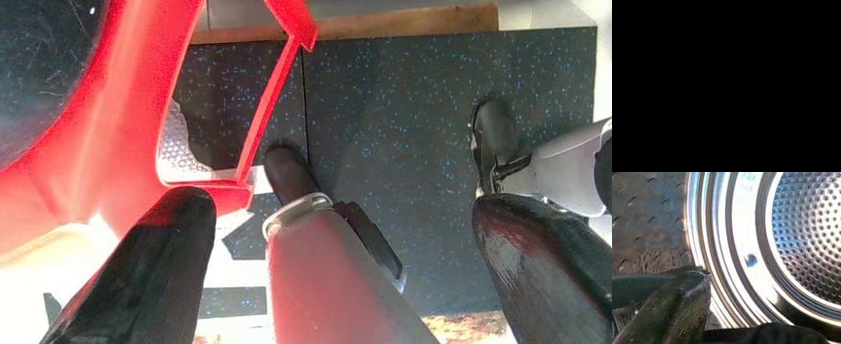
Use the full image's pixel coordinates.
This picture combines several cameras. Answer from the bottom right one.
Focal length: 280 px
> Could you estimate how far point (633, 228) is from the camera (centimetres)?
44.2
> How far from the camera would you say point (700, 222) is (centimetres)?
54.5
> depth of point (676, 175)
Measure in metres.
0.502
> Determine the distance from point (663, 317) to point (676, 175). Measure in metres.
0.467
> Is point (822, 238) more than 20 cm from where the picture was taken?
yes
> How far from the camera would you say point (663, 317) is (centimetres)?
6.7
